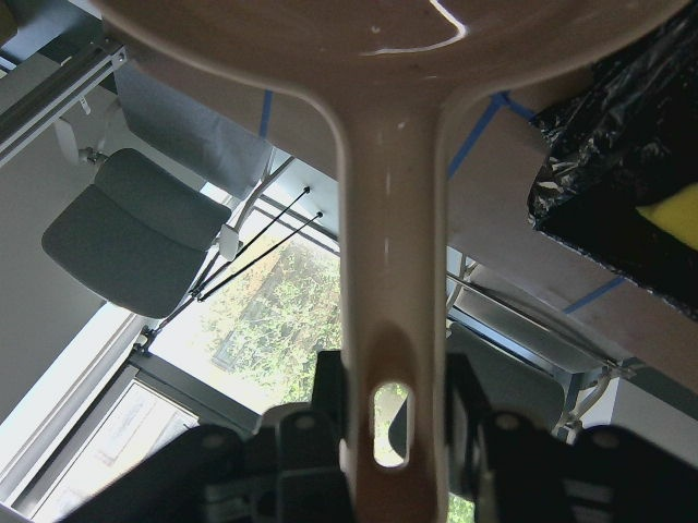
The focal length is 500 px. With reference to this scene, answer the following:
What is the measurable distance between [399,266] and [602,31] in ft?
0.27

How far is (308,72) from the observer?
0.465ft

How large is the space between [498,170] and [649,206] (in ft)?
0.51

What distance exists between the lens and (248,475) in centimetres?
10.1

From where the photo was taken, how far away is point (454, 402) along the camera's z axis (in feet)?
0.43

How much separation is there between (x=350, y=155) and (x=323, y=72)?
1.06 inches

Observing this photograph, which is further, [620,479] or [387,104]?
[387,104]

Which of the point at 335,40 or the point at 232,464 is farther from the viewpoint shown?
the point at 335,40

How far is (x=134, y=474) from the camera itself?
0.09 m

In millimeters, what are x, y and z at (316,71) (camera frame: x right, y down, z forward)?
(-10, -53, 141)

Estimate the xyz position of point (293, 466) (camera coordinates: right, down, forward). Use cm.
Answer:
(-1.1, 3.8, 9.3)

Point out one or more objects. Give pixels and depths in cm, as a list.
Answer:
- white dustpan [382,218]: 13.3 cm

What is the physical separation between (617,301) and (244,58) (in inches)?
23.20

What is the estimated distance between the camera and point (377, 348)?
0.447ft

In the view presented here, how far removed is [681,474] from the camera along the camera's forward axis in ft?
0.30

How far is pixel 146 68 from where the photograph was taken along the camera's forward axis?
25.38 inches

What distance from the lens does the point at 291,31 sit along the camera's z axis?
0.15m
